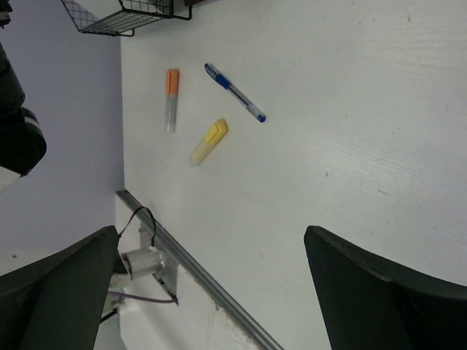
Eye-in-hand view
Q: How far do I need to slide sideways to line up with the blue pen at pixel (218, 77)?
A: Right 1.1 centimeters.
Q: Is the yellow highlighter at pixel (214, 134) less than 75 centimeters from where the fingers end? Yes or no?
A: Yes.
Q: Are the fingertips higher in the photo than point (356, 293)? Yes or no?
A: Yes.
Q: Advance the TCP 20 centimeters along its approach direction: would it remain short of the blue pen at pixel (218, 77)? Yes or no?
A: Yes.
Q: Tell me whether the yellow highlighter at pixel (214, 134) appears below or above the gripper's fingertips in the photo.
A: Above.
